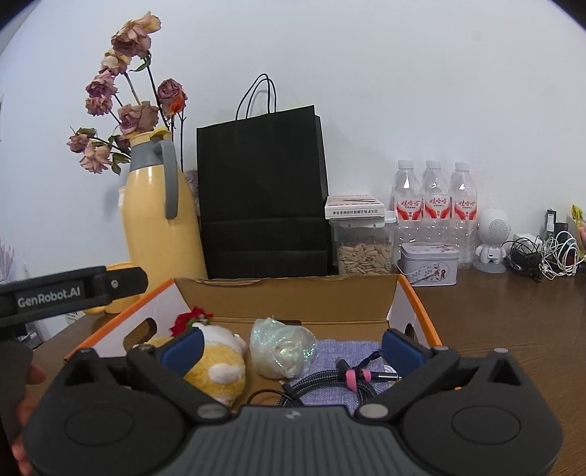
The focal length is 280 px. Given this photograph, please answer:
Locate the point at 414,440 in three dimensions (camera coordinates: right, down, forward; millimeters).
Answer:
(25, 40, 40)

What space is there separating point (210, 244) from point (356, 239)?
0.935 feet

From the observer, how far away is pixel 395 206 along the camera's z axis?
0.512 metres

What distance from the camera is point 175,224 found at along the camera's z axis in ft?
1.362

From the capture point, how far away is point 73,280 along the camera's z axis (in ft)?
0.343

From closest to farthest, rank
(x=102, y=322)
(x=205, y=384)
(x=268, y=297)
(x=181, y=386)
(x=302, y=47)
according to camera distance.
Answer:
(x=181, y=386)
(x=205, y=384)
(x=268, y=297)
(x=102, y=322)
(x=302, y=47)

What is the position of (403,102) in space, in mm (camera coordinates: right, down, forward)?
(231, -294, 504)

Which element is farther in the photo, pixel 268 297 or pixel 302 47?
pixel 302 47

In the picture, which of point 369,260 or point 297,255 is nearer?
point 369,260

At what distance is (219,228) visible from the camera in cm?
53.4

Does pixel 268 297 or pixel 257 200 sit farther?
pixel 257 200

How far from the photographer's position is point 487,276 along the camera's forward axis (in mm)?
452

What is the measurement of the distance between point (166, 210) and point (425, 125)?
52.5 centimetres

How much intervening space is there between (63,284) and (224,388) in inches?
6.02

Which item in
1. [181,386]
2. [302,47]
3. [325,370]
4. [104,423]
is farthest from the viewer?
[302,47]

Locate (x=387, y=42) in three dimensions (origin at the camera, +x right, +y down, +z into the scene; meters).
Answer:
(0.205, -0.441, 0.475)

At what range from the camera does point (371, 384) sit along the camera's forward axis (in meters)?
0.212

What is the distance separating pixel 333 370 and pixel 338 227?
10.87 inches

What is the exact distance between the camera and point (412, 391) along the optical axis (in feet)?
0.194

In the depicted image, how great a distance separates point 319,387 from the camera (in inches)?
8.75

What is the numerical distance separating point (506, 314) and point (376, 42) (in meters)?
0.587

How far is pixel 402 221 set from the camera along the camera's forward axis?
1.662 feet

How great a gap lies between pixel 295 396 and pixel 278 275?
1.041 ft
